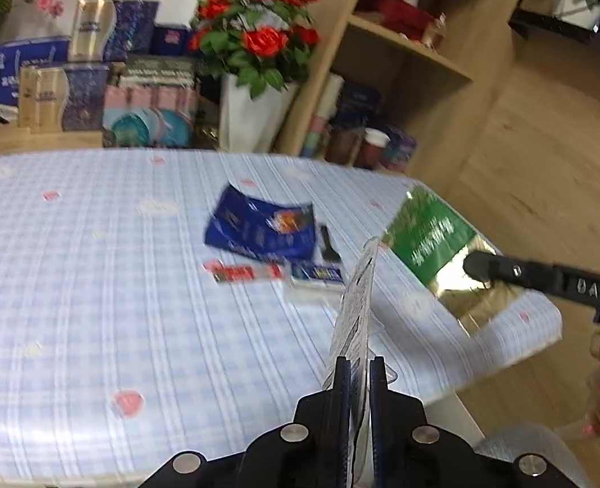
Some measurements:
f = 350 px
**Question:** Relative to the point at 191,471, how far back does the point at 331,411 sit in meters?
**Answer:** About 0.022 m

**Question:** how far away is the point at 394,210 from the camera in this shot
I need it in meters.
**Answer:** About 0.731 m

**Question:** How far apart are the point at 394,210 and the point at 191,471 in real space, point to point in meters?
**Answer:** About 0.715 m

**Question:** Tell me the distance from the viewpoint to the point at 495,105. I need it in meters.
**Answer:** About 0.857 m

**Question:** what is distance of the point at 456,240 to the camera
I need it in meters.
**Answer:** About 0.231 m

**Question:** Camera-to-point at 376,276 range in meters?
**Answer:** About 0.504 m

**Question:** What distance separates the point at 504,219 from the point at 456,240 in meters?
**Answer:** About 0.760 m

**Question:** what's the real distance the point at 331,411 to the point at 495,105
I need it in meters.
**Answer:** About 1.057 m

